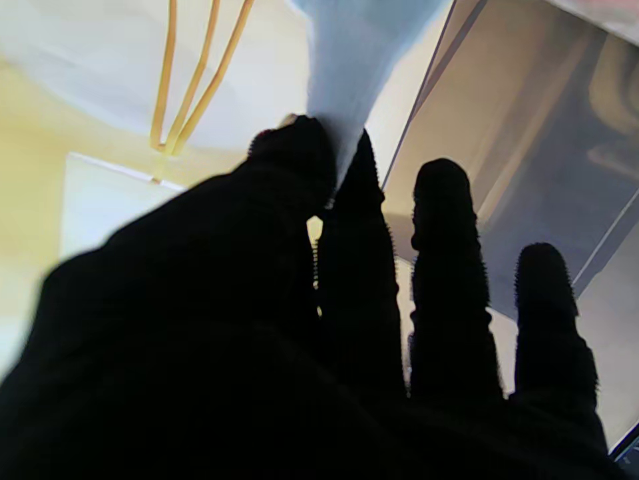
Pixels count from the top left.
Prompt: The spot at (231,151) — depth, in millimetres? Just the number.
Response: 559

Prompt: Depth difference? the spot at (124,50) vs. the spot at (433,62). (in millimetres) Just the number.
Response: 88

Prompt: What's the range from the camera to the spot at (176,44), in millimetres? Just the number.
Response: 535

